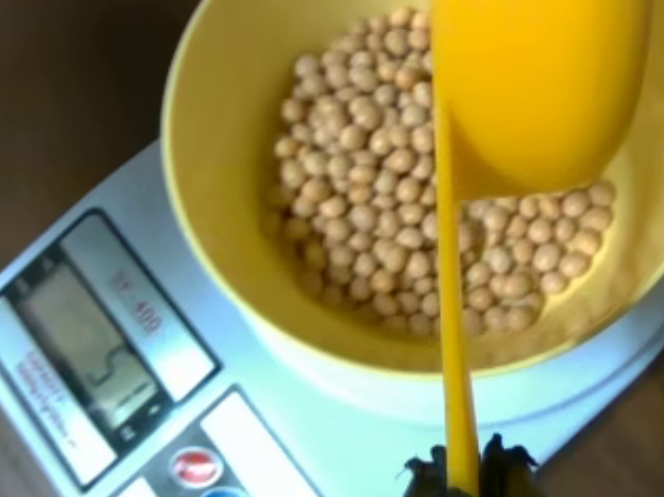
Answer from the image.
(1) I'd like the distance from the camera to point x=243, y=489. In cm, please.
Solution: 19.4 cm
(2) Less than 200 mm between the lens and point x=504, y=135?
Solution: yes
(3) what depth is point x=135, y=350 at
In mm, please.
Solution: 213 mm
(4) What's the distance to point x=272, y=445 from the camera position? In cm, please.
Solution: 19.4 cm
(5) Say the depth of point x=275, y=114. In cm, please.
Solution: 18.4 cm
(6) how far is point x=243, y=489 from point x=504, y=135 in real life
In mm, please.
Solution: 129 mm
